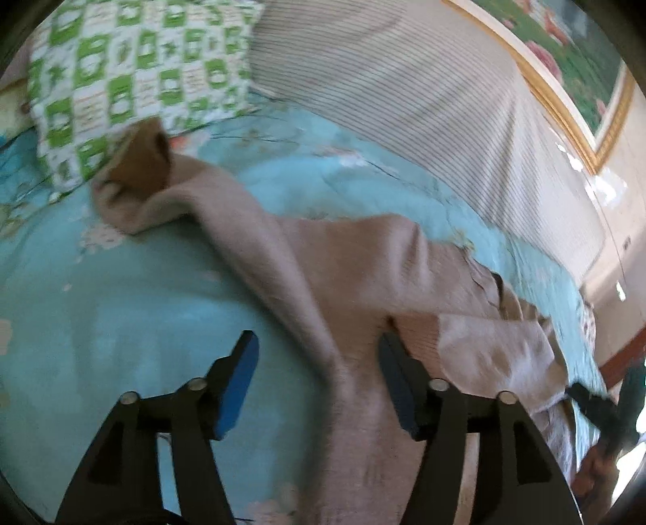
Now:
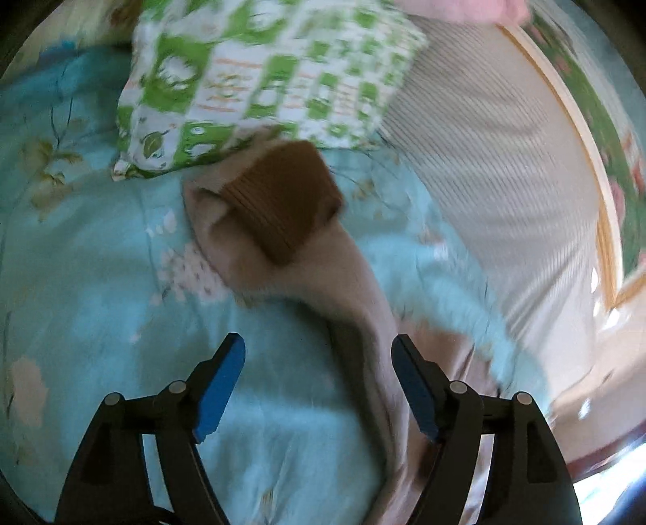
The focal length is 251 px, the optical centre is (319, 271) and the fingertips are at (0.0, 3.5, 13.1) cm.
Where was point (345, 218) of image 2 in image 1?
[226, 163]
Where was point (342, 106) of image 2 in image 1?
[192, 86]
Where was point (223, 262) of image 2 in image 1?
[117, 219]
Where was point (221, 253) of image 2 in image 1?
[115, 214]
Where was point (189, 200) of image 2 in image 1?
[94, 193]
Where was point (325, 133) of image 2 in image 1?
[187, 111]
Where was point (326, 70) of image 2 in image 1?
[163, 69]
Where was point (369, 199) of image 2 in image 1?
[251, 143]
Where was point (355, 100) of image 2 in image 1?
[204, 77]
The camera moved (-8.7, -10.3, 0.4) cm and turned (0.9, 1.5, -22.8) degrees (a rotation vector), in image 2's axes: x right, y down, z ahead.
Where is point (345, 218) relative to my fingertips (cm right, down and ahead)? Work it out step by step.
Match in image 1: (226, 163)
Lens distortion: too large to triangulate
Depth by eye ≈ 26.4 cm
Right of the camera = (x - centre x) · depth / focal length = (345 - 319) · 26.4 / 251 = 2.7 cm
Down from the camera = (y - centre y) · depth / focal length = (218 - 271) · 26.4 / 251 = -5.6 cm
Offset = (right, down, depth) - fingertips = (2.7, -5.6, 26.4) - (0.0, 3.5, 13.1) = (2.7, -9.1, 13.3) cm
Would closing now pinch that exact spot? no
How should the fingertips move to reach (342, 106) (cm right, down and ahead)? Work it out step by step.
Match in image 1: (192, 86)
Lens distortion: too large to triangulate
Depth by eye ≈ 22.0 cm
Right of the camera ≈ 2.4 cm
Down from the camera ≈ -17.2 cm
Offset = (right, down, depth) - fingertips = (2.4, -17.2, 22.0) - (0.0, 3.5, 13.1) = (2.4, -20.7, 8.9) cm
Would closing now pinch that exact spot? no
